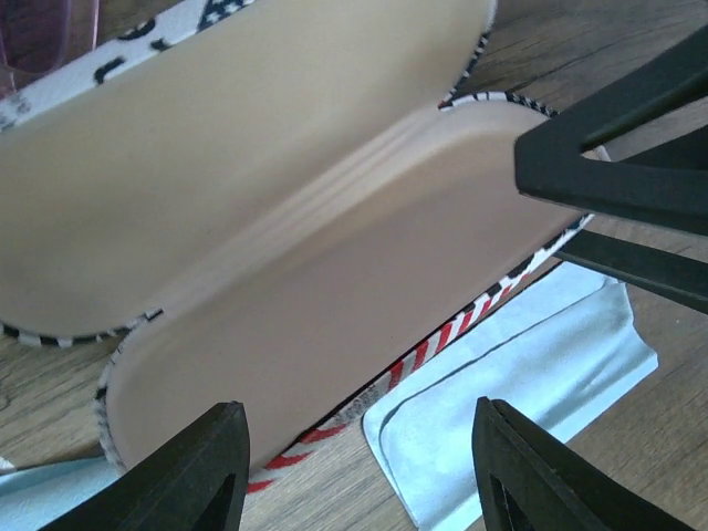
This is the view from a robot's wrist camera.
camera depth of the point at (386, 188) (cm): 14
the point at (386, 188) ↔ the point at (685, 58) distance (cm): 8
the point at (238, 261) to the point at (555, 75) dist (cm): 15
